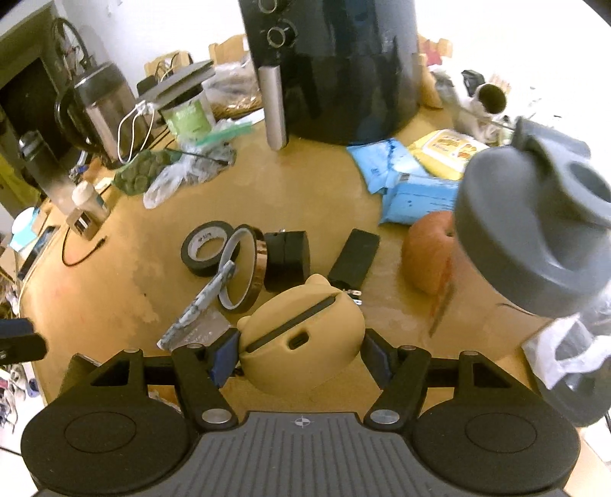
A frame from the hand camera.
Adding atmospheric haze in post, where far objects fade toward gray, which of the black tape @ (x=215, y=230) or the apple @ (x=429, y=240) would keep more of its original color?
the apple
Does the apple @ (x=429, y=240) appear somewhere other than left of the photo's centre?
yes
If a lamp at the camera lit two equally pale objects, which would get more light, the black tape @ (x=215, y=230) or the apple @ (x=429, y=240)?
the apple
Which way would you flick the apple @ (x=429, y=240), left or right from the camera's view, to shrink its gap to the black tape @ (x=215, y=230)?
left
